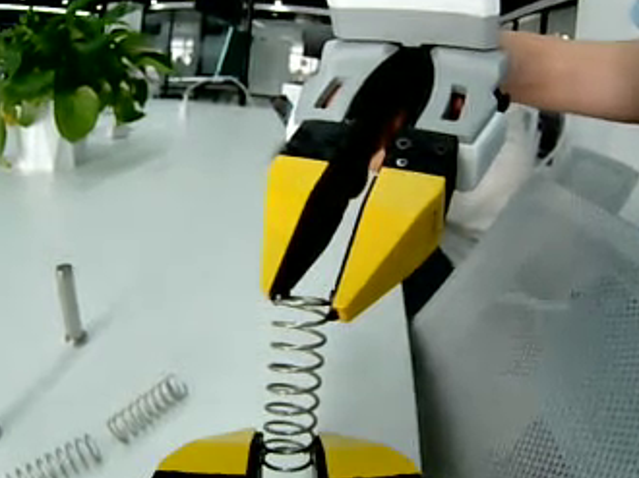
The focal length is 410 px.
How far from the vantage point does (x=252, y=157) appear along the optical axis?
2.684 ft

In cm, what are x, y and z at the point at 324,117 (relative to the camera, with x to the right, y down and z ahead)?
(0.2, -4.5, 14.8)

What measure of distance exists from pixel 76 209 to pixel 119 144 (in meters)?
0.415

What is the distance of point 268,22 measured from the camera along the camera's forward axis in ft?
17.628

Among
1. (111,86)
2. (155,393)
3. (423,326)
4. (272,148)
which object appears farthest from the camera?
(272,148)

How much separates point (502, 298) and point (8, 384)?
1.058ft

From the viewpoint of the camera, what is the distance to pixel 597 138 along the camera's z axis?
5.089 feet

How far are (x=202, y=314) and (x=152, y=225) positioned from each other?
7.25 inches

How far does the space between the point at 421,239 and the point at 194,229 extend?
0.371m

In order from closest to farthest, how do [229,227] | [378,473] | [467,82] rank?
[378,473], [467,82], [229,227]

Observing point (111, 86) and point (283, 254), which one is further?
point (111, 86)

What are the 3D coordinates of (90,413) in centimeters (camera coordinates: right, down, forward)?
(-12.7, 9.8, 19.0)

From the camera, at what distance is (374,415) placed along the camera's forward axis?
0.760ft

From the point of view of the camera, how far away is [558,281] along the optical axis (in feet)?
0.715

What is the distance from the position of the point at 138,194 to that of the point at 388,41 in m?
0.454

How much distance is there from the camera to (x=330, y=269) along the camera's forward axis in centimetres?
40.2

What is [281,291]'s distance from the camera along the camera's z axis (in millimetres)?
114

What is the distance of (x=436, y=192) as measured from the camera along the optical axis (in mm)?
114

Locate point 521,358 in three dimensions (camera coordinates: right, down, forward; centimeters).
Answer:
(12.0, 6.8, 21.3)

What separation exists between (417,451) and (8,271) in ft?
1.188

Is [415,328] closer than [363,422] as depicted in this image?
No

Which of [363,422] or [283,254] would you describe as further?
[363,422]

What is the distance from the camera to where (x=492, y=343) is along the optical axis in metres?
0.239
